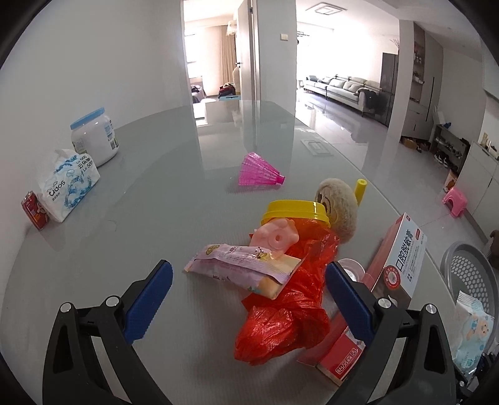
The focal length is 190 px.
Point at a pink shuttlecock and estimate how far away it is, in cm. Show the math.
Position in the image: (255, 170)
Edges: (261, 157), (261, 184)
Apparent size = 184 - 157 = 27 px
True size ~ 4.5 cm
Distance from the camera = focal length * true size / apparent size = 190 * 4.5 / 27 = 31.7 cm
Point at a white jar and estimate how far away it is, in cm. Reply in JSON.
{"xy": [92, 135], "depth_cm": 36.4}
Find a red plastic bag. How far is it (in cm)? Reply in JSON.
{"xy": [290, 322], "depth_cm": 9.6}
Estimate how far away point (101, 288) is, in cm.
17.3
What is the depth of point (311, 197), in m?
0.287
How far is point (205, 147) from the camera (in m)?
0.440
